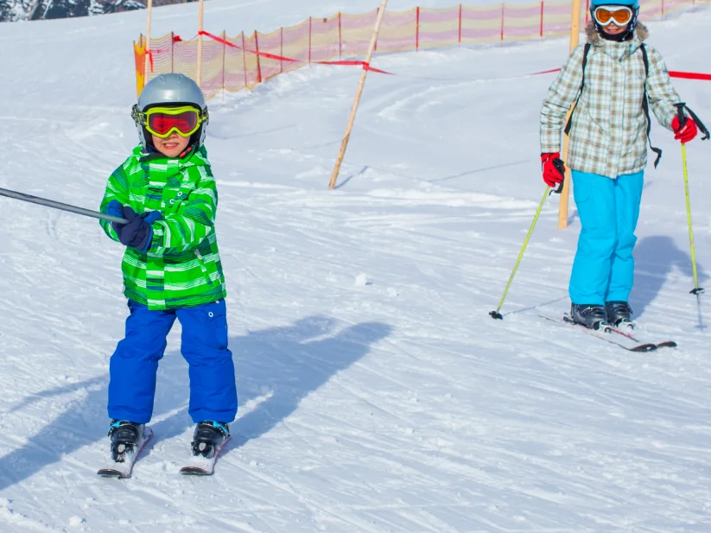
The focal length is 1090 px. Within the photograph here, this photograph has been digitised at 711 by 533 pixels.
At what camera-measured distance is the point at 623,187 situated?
6376 mm

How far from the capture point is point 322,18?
2830 cm

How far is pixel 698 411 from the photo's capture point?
5.04 metres

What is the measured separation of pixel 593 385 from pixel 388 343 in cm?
112

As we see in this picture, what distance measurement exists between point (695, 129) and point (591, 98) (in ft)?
1.85

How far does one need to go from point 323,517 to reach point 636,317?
3624 millimetres

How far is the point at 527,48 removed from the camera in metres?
23.0

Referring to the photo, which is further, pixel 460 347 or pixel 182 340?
pixel 460 347

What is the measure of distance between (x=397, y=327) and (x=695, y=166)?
256 inches

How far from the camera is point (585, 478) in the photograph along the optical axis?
163 inches

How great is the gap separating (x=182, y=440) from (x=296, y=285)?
301 cm

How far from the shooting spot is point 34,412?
450cm

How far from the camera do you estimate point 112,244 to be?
8.17 metres

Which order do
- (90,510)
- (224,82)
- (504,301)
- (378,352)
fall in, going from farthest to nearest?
1. (224,82)
2. (504,301)
3. (378,352)
4. (90,510)

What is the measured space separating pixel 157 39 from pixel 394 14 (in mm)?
6040

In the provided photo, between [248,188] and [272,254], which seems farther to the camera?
[248,188]

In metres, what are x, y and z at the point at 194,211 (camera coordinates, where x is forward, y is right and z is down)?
(3.80, -0.56, -0.19)

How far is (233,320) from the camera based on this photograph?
6310 mm

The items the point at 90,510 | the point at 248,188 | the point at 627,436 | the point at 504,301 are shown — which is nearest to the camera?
the point at 90,510

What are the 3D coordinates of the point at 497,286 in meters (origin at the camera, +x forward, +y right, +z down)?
(7.40, 0.90, 0.13)

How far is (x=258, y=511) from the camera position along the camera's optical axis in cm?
363

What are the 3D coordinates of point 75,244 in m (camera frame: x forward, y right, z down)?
(8.24, -2.16, -0.17)

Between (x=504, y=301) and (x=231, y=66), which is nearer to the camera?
(x=504, y=301)
